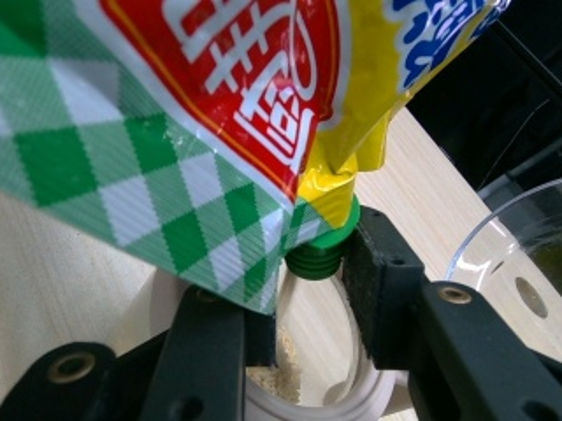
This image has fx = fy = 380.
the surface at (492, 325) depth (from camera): 6 centimetres.
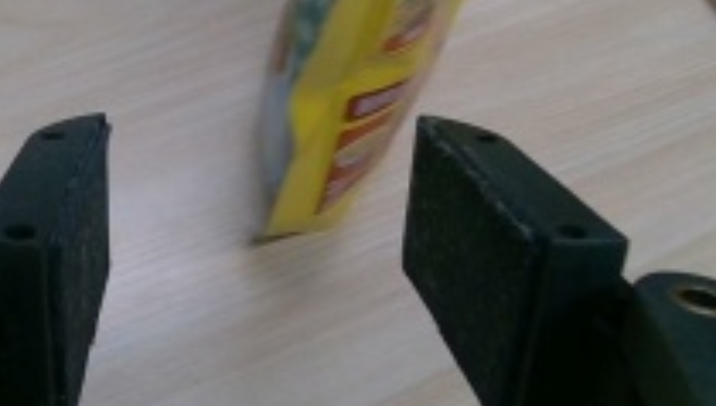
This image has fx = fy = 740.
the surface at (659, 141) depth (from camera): 24 centimetres.
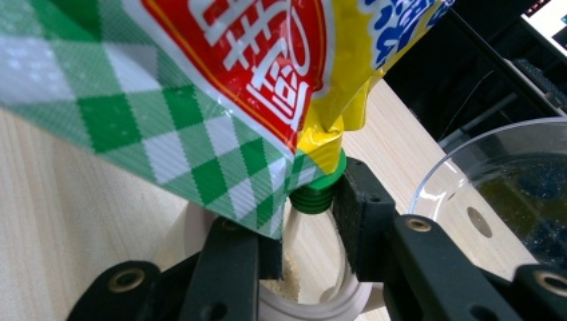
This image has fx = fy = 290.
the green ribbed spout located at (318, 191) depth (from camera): 9 centimetres.
